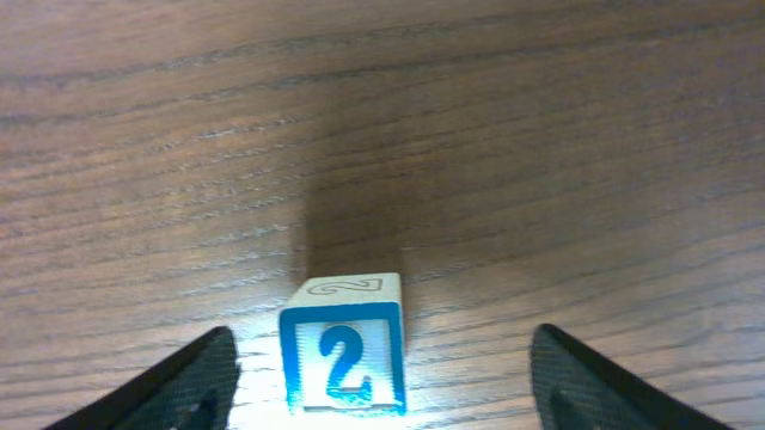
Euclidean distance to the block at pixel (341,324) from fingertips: 1.2 centimetres
